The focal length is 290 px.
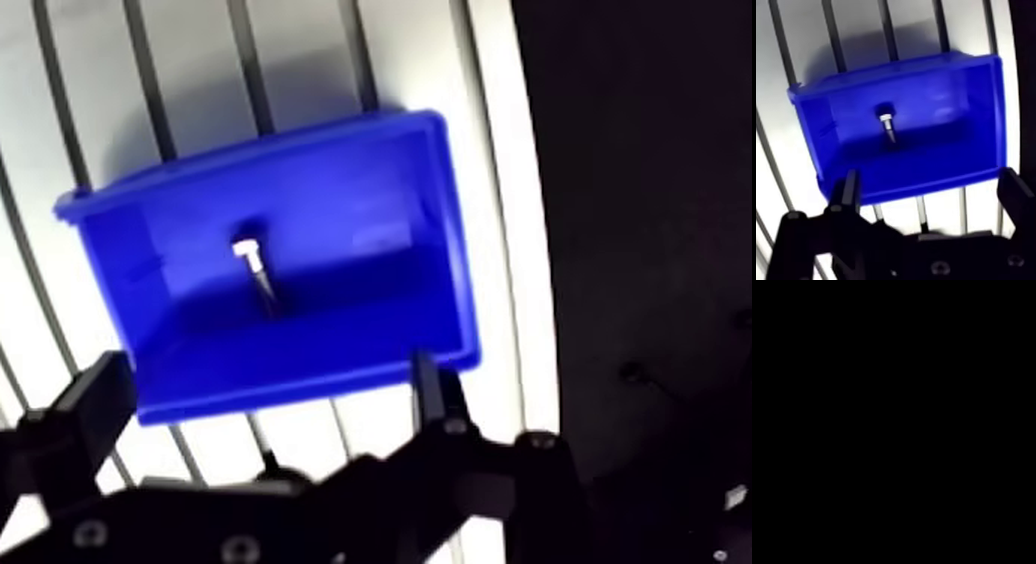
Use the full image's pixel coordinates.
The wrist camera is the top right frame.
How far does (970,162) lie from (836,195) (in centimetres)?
14.7

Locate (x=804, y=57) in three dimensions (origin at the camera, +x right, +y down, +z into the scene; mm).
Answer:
(-86, -78, 252)

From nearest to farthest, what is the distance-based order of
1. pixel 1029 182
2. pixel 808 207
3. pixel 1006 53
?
pixel 1006 53, pixel 808 207, pixel 1029 182

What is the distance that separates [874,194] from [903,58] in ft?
0.415

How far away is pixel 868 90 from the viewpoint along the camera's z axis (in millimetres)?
268

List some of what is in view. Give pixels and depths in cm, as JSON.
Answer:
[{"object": "blue bin", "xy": [991, 112], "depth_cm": 22.1}]

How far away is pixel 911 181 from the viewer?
0.243 m

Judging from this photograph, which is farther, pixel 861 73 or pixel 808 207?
pixel 808 207

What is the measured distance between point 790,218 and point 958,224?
271 mm

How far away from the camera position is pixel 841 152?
28.5 centimetres

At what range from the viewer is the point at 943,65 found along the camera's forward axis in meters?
0.201

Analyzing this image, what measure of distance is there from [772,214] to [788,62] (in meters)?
0.183

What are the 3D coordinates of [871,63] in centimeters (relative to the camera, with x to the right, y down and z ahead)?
(-2.2, -7.1, 26.1)

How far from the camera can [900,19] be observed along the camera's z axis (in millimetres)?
246

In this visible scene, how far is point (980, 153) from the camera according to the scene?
261 mm

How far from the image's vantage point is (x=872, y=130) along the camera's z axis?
28.3 cm

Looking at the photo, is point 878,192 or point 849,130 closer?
point 878,192

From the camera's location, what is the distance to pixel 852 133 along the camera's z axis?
283mm
